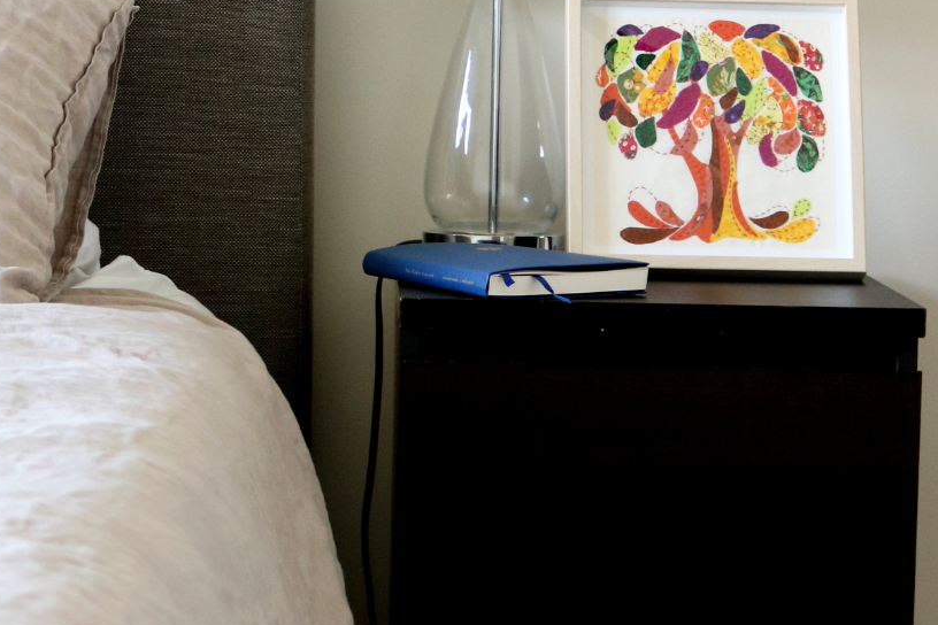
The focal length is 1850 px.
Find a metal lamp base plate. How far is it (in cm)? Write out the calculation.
Position in the image: (497, 239)
Edges: (422, 234), (564, 242)
Apparent size = √((564 - 422)² + (242 - 234)²) = 142 px
Real size ≈ 12.2 cm
Distance = focal length · real size / apparent size = 1850 · 12.2 / 142 = 158.9 cm
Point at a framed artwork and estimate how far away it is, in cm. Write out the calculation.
Position in the image: (715, 129)
Edges: (568, 46), (862, 214)
Apparent size = √((862 - 568)² + (214 - 46)²) = 339 px
Real size ≈ 28.6 cm
Distance = focal length · real size / apparent size = 1850 · 28.6 / 339 = 156.1 cm
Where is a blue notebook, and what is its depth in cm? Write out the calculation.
Position in the image: (505, 269)
Edges: (362, 262), (645, 278)
Apparent size = √((645 - 362)² + (278 - 262)²) = 283 px
Real size ≈ 22.0 cm
Distance = focal length · real size / apparent size = 1850 · 22.0 / 283 = 143.8 cm
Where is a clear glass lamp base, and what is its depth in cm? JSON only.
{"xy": [497, 129], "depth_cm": 158.5}
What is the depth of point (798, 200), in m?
1.555
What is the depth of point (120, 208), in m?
1.615
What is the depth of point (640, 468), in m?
1.415
